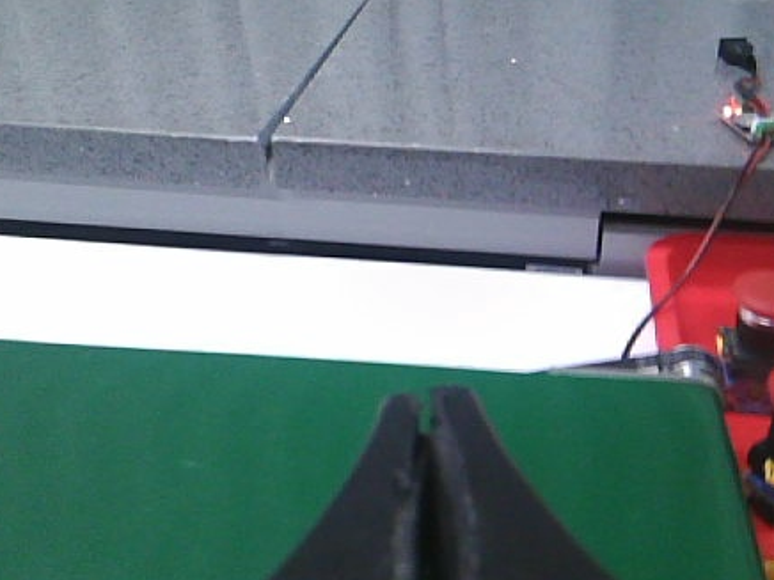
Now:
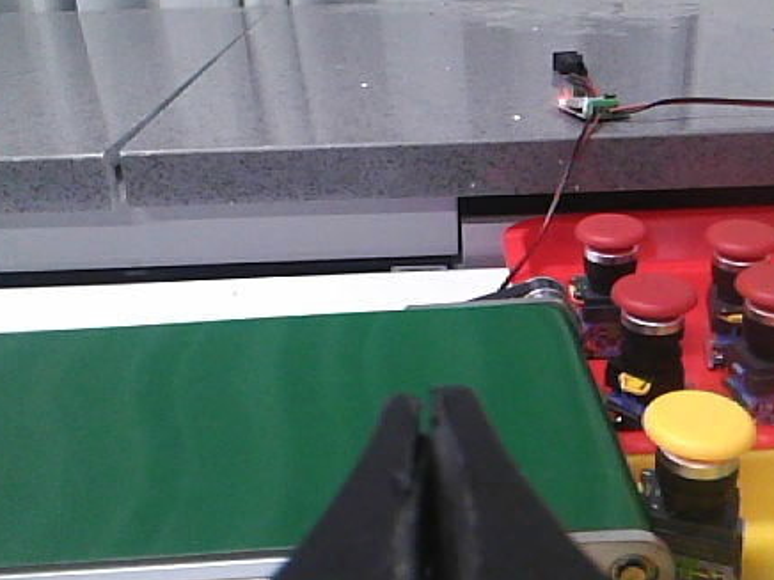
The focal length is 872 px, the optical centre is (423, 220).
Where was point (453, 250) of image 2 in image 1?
[591, 255]
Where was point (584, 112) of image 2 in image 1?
[752, 134]
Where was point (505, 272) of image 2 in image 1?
[644, 294]
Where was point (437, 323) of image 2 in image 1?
[582, 394]
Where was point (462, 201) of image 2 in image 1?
[607, 214]
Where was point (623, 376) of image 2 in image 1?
[769, 464]
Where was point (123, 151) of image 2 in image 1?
[275, 135]
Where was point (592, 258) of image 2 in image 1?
[746, 319]
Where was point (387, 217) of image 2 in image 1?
[528, 218]
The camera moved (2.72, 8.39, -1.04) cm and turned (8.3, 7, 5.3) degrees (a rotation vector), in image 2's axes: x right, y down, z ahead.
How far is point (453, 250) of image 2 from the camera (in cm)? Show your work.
In image 1: (591, 255)
Lens distortion: small
With the camera's turn undone = (591, 255) rotated by (-8.3, -7, -5.3) degrees = (493, 371)
Shift in y = 371 − 250 = 121 px
Pixels from centre = 371 − 220 = 151 px
Depth = (focal length × move down − pixels from centre × move ahead) ÷ shift = (872 × 8.39 − 151 × (-1.04)) ÷ 121 = (7316.08 − (-157.04)) ÷ 121 = 7473.12 ÷ 121 = 61.8 cm
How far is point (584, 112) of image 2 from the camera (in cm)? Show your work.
In image 1: (752, 134)
Lens distortion: small
With the camera's turn undone = (752, 134) rotated by (-8.3, -7, -5.3) degrees = (630, 237)
Shift in y = 237 − 112 = 125 px
Pixels from centre = 237 − 220 = 17 px
Depth = (focal length × move down − pixels from centre × move ahead) ÷ shift = (872 × 8.39 − 17 × (-1.04)) ÷ 125 = (7316.08 − (-17.68)) ÷ 125 = 7333.76 ÷ 125 = 58.7 cm
